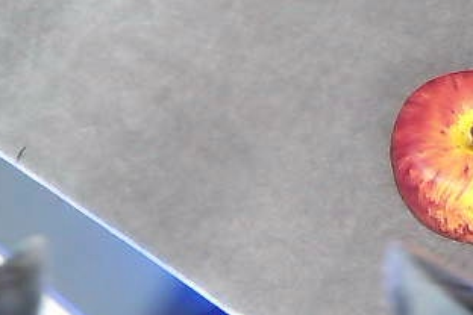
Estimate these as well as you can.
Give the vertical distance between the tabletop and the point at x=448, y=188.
62 millimeters.
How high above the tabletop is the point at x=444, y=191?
60 millimeters.
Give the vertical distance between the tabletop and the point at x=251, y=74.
0 millimeters.
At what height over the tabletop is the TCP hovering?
213 millimeters.
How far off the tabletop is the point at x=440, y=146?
63 millimeters.
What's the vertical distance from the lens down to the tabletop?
336 millimeters.
